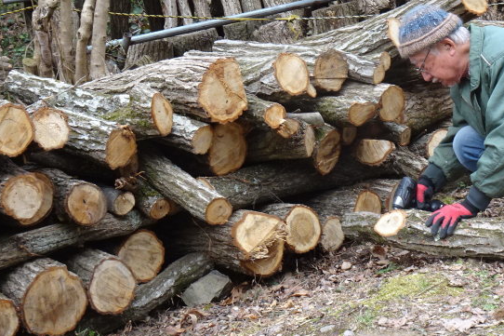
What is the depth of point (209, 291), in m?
4.660
